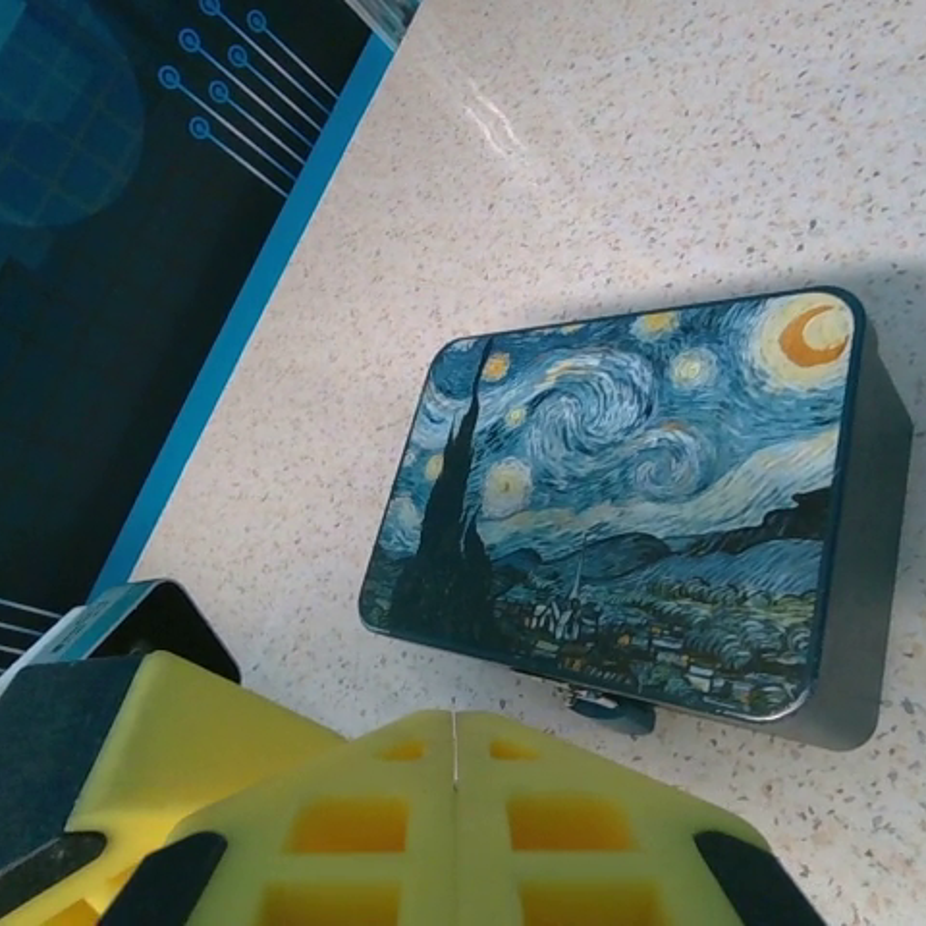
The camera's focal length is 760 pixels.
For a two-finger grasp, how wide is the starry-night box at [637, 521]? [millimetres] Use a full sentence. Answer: The starry-night box at [637, 521] measures 129 mm across.
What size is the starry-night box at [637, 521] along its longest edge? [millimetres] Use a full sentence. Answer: Based on the photo, the length of the starry-night box at [637, 521] is estimated at 183 mm.
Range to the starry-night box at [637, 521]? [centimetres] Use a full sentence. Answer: The z-distance from the camera to the starry-night box at [637, 521] is 23.5 cm.
